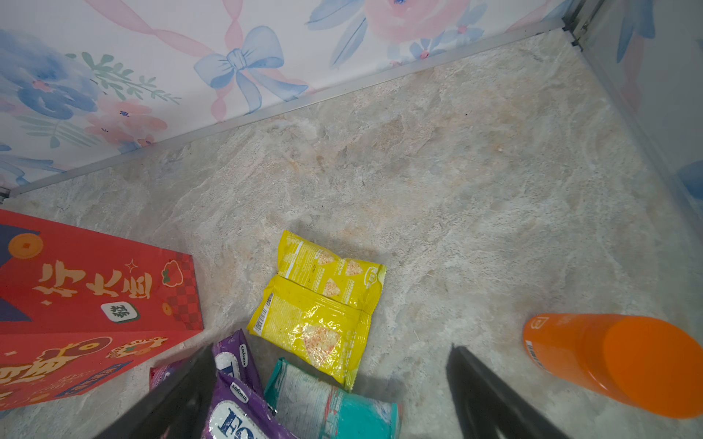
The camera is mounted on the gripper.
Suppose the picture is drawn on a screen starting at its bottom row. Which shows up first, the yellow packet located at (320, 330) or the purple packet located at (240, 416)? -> The purple packet.
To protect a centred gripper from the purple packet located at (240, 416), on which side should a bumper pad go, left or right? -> Left.
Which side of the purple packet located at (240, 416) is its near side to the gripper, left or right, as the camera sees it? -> Right.
